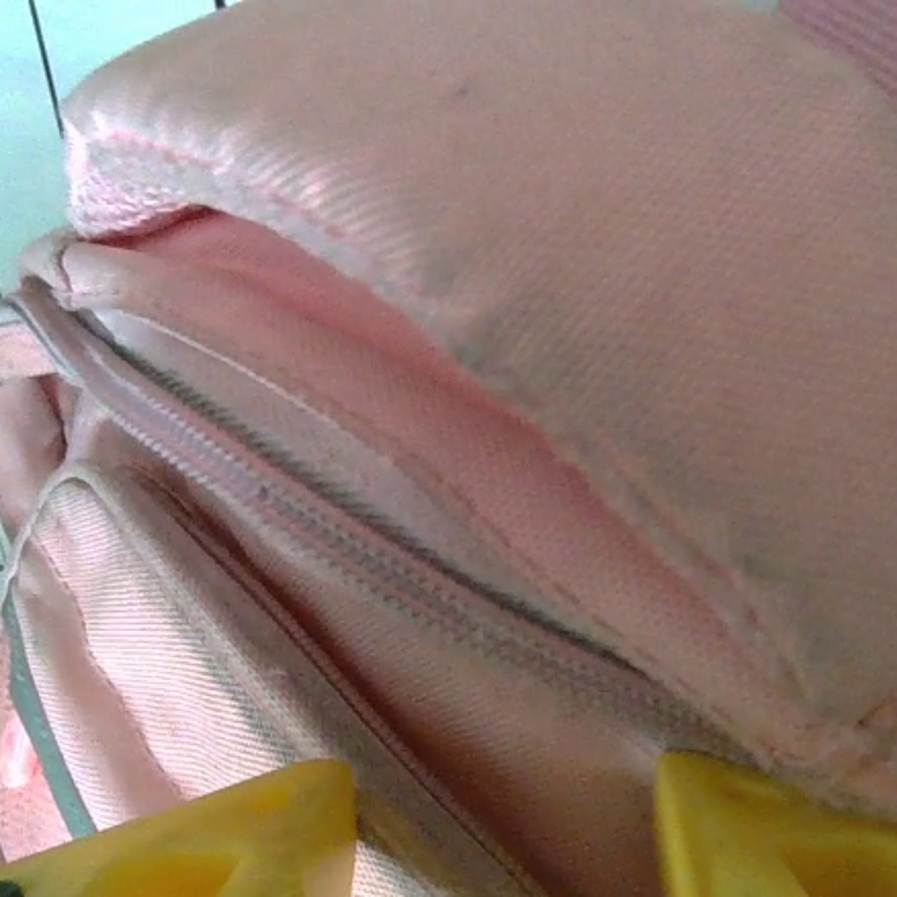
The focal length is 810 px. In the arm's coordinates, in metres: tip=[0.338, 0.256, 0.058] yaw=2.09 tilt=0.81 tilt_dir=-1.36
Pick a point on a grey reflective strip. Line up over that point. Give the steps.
Grey reflective strip: pixel (25, 697)
Spot straight below the gripper: (500, 798)
Gap right in the image ≈ -0.108 m
Gap up in the image ≈ -0.017 m (measured parallel to the ground, though from here the point appears above the landing spot)
Image right, in the arm's axes = (cos(yaw), sin(yaw)) = (cos(2.09), sin(2.09)) = (-0.496, 0.868)
Image up, in the arm's axes = (-sin(yaw), cos(yaw)) = (-0.868, -0.496)
Move = gap right · image right + gap up · image up = -0.108 · (-0.496, 0.868) + (-0.017) · (-0.868, -0.496) = (0.068, -0.085) m
New position = tip + move = (0.338, 0.256) + (0.068, -0.085) = (0.406, 0.171) m
Length of the move = √(0.068² + (-0.085)²) = 0.109 m
Lined up to begin with (within 0.02 m)? 0.109 ≥ 0.02, so no
